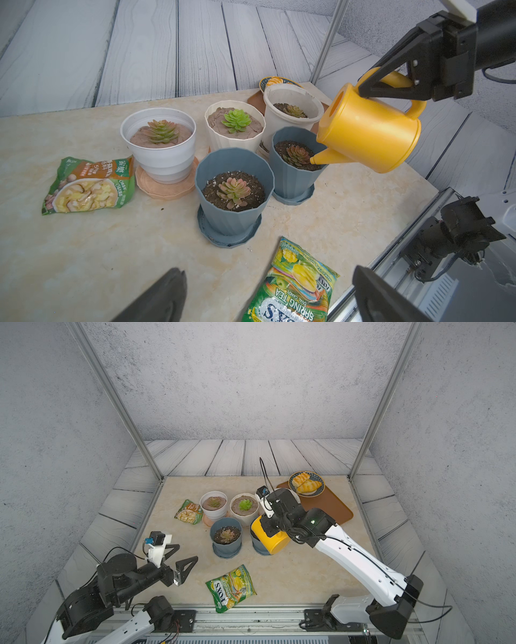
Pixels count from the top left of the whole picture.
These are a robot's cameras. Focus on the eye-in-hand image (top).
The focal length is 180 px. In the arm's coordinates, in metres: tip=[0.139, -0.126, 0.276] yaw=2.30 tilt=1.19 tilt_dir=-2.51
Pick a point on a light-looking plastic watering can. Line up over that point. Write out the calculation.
Light-looking plastic watering can: at (369, 131)
Where the gripper would land: (227, 317)
Offset right in the picture: about 0.156 m
Offset up in the picture: about 0.180 m
Picture right, in the arm's axes = (cos(yaw), sin(yaw)) = (cos(2.30), sin(2.30)) = (-0.666, 0.746)
Picture up, in the arm's axes = (-sin(yaw), cos(yaw)) = (-0.746, -0.666)
Move = offset right * picture right + offset up * picture up = 0.156 * (-0.666, 0.746) + 0.180 * (-0.746, -0.666) = (-0.238, -0.004) m
Goal = tip + move = (0.139, -0.126) + (-0.238, -0.004) = (-0.099, -0.130) m
Length of the move = sqrt((-0.238)^2 + (-0.004)^2) = 0.238 m
Already lined up (within 0.02 m)? 0.238 >= 0.02, so no
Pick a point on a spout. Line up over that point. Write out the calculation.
Spout: at (326, 156)
Where the gripper would land: (227, 317)
Offset right in the picture: about 0.140 m
Offset up in the picture: about 0.209 m
Picture right, in the arm's axes = (cos(yaw), sin(yaw)) = (cos(2.30), sin(2.30)) = (-0.666, 0.746)
Picture up, in the arm's axes = (-sin(yaw), cos(yaw)) = (-0.746, -0.666)
Move = offset right * picture right + offset up * picture up = 0.140 * (-0.666, 0.746) + 0.209 * (-0.746, -0.666) = (-0.249, -0.035) m
Goal = tip + move = (0.139, -0.126) + (-0.249, -0.035) = (-0.110, -0.161) m
Length of the move = sqrt((-0.249)^2 + (-0.035)^2) = 0.251 m
Already lined up (within 0.02 m)? 0.251 >= 0.02, so no
